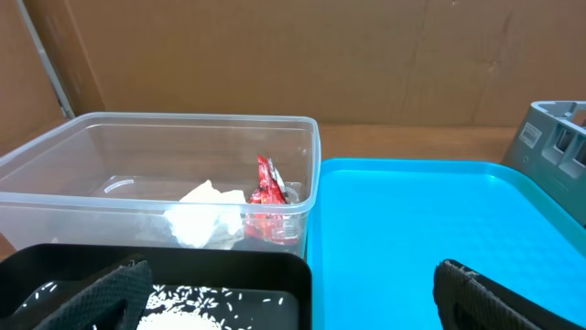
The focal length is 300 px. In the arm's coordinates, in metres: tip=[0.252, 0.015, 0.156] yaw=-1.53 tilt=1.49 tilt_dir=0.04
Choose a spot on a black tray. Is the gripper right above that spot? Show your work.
Black tray: at (255, 282)
Spot straight below the gripper: below the image
Gap right in the image: about -0.034 m
Gap up in the image: about 0.116 m
Image right, in the arm's axes = (cos(yaw), sin(yaw)) = (cos(-1.53), sin(-1.53)) = (0.041, -0.999)
Image up, in the arm's axes = (-sin(yaw), cos(yaw)) = (0.999, 0.041)
Move = gap right * image right + gap up * image up = -0.034 * (0.041, -0.999) + 0.116 * (0.999, 0.041) = (0.114, 0.039) m
Target = tip + move = (0.252, 0.015) + (0.114, 0.039) = (0.366, 0.054) m
Distance to move = sqrt(0.114^2 + 0.039^2) = 0.120 m
Lined up (within 0.02 m)? 0.120 >= 0.02, so no
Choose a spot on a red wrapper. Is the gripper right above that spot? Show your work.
Red wrapper: at (269, 227)
Spot straight below the gripper: below the image
Gap right in the image: about -0.019 m
Gap up in the image: about 0.123 m
Image right, in the arm's axes = (cos(yaw), sin(yaw)) = (cos(-1.53), sin(-1.53)) = (0.041, -0.999)
Image up, in the arm's axes = (-sin(yaw), cos(yaw)) = (0.999, 0.041)
Move = gap right * image right + gap up * image up = -0.019 * (0.041, -0.999) + 0.123 * (0.999, 0.041) = (0.122, 0.024) m
Target = tip + move = (0.252, 0.015) + (0.122, 0.024) = (0.374, 0.039) m
Distance to move = sqrt(0.122^2 + 0.024^2) = 0.124 m
Lined up (within 0.02 m)? 0.124 >= 0.02, so no
